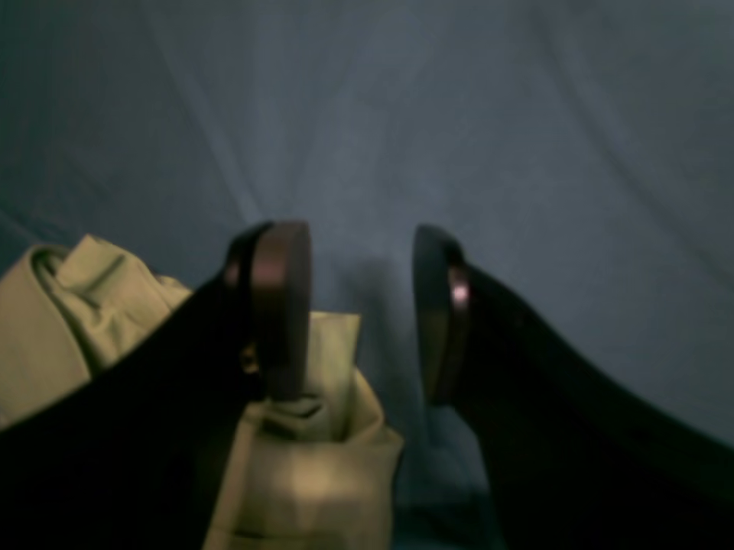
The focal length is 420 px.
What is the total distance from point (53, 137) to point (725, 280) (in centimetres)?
39.7

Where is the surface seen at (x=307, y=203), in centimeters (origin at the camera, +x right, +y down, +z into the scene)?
(-2.5, -3.0, 17.6)

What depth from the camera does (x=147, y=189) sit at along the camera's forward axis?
24.3 centimetres

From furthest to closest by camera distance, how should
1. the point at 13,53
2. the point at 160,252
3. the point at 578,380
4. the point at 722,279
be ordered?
1. the point at 13,53
2. the point at 160,252
3. the point at 722,279
4. the point at 578,380

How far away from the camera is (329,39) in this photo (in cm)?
16.9

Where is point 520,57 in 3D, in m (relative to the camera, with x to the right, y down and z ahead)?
(0.047, -0.067, 0.130)

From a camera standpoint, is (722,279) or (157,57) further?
(157,57)

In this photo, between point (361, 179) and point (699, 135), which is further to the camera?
point (361, 179)

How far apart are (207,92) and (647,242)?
0.674 ft

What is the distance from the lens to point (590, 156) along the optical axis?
12.0 centimetres

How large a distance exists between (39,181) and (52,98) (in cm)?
6.4

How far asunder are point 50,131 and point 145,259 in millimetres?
165

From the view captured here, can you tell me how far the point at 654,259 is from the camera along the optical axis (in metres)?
0.111

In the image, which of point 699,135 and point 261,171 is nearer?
point 699,135

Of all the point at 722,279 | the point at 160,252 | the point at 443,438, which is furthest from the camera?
the point at 160,252

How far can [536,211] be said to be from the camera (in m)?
0.128

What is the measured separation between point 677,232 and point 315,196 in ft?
0.402

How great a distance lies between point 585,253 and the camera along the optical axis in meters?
0.120

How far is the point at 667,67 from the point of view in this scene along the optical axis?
0.110m

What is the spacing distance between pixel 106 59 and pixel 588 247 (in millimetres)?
306

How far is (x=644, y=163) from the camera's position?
0.371ft

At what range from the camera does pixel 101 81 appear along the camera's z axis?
272 mm

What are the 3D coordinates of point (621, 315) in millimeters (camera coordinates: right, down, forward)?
(69, 11, 115)
